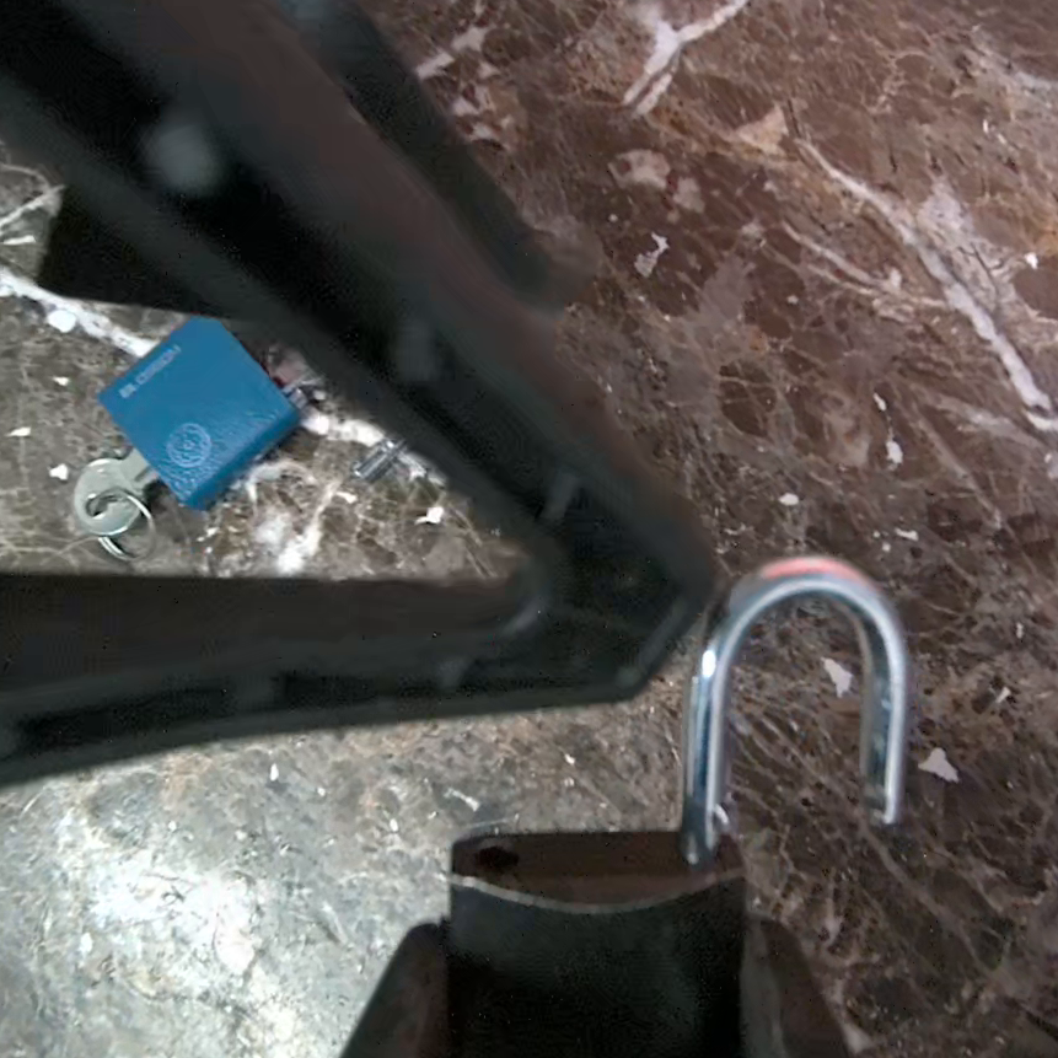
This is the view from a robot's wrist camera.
In camera-relative terms, what left/right, up/down and forward/back movement carries the blue padlock at column 204, row 414 to the position of the dark padlock at column 589, row 920? In inches, please. -> right: 3.7; down: 2.3; back: 4.8
Is the blue padlock at column 204, row 414 too wide for the robot's fingers, which open to 0.56 inches? (Y/N) -> Y.
